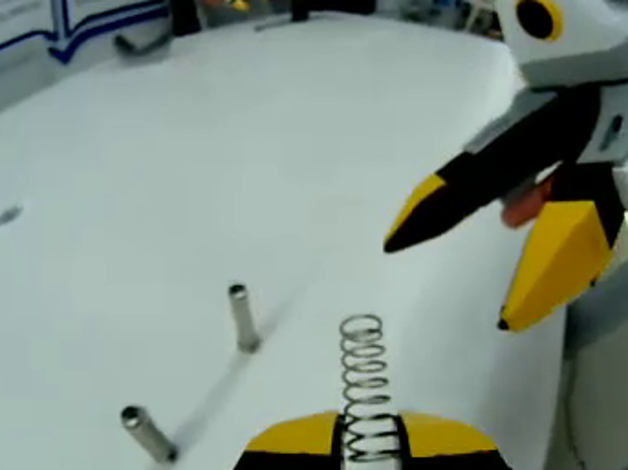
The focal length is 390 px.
Work out how far point (110,4) is from the camera's viewpoint. Give it in centimeters. No need to be exact. Answer: 180
distance camera point (564,39)
Give it in centimeters. No need to be exact. Answer: 14
Camera-to-point (422,304) range in centimeters? No need to be exact. Answer: 30
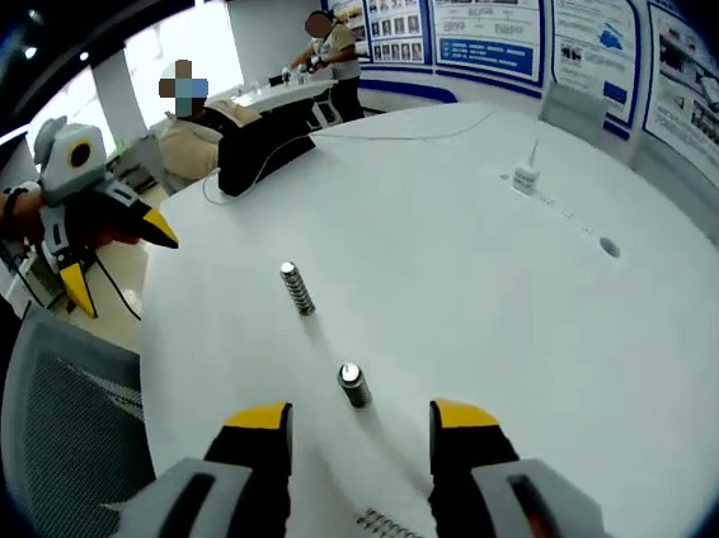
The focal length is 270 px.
Work out how far point (328,124) is from the camera's viewpoint. Give it in centimeters. No need to be exact. Answer: 211
distance camera point (160,415)
Give it in centimeters. No need to be exact. Answer: 18
Camera-to-point (369,426) range in centimeters? No need to be exact. Answer: 17
